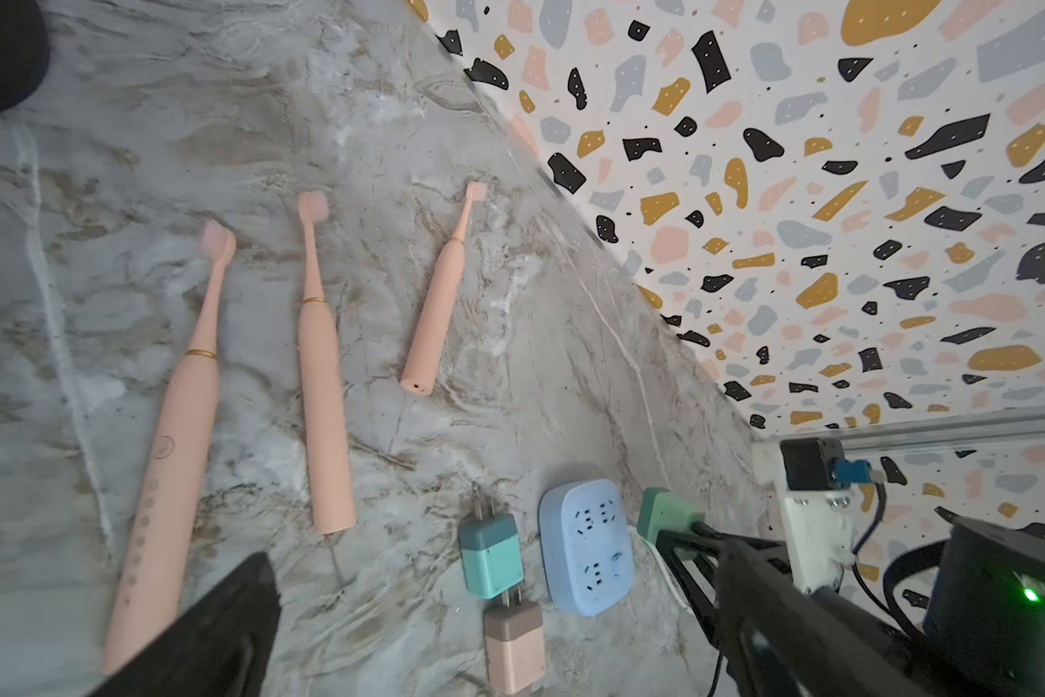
Input: Tell me the width of the green charger block at [491, 536] in the real world. Round it. Use a full sentence.
Output: Side to side, the width of the green charger block at [491, 536] is about 4 cm.
